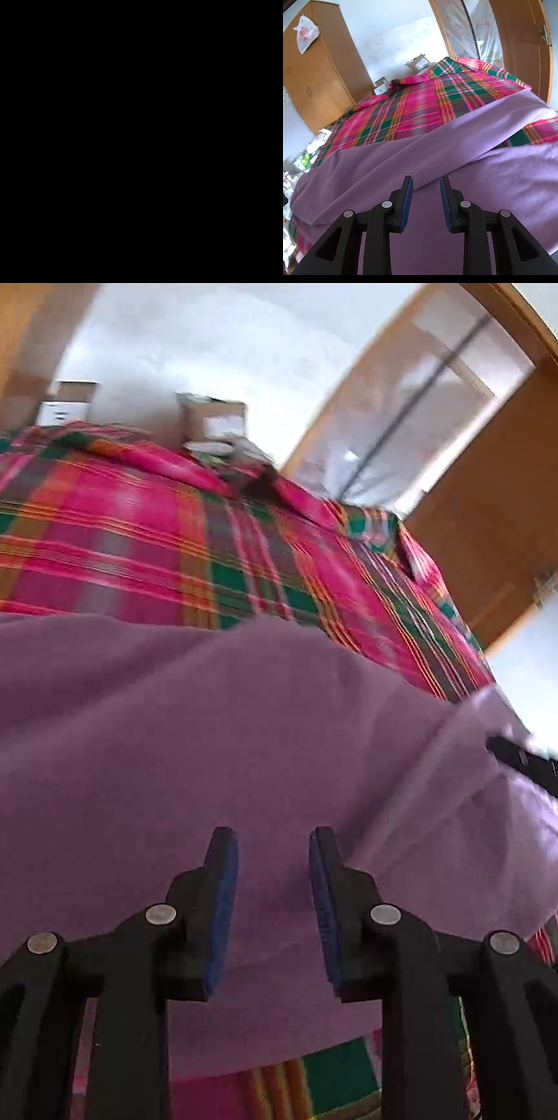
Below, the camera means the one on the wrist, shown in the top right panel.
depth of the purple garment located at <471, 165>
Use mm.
156

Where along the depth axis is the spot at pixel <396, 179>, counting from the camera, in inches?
6.5

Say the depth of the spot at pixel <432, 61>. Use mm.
1155

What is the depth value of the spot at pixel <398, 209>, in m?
0.070

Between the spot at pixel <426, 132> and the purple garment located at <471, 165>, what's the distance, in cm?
12.5

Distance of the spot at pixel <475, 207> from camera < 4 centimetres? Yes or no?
no

